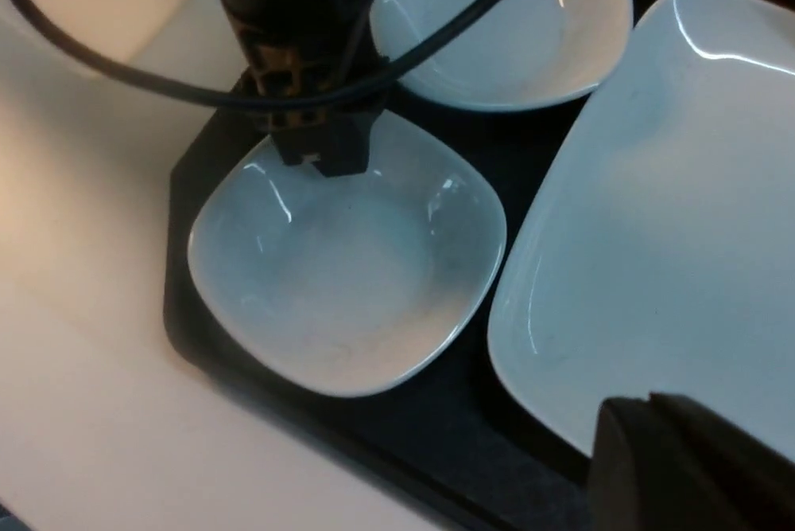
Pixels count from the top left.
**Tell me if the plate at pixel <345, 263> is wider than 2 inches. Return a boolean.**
True

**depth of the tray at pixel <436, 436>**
12.1 inches.

